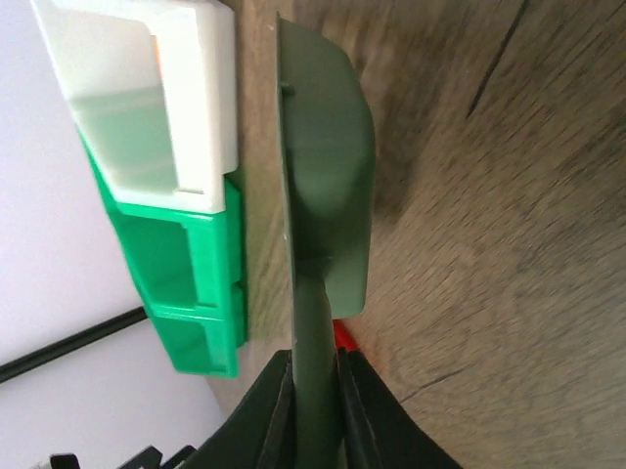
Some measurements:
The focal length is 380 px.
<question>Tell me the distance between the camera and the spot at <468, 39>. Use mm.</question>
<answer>~104 millimetres</answer>
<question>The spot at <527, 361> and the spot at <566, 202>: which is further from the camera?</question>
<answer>the spot at <527, 361></answer>
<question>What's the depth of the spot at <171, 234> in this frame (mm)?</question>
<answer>~378 millimetres</answer>
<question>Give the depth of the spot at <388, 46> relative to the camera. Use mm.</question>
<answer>~126 millimetres</answer>
